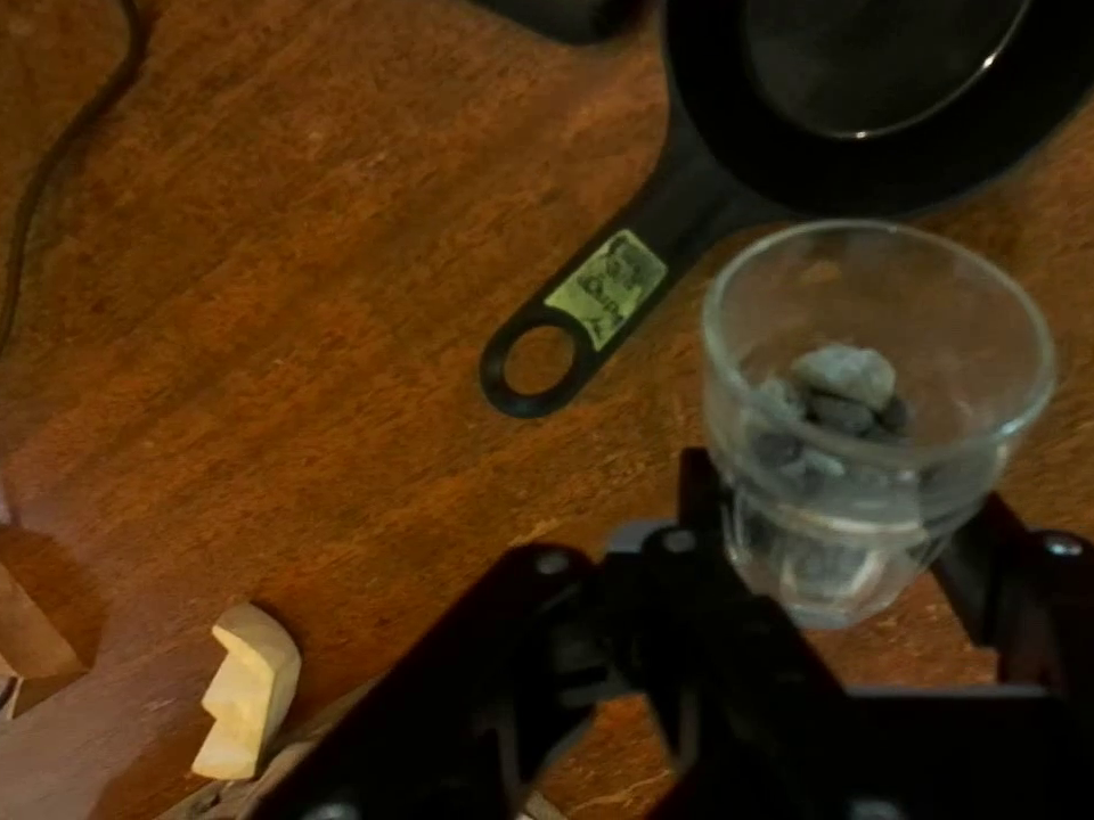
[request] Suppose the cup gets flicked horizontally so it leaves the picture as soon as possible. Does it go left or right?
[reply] Right
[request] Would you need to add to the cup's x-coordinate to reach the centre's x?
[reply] No
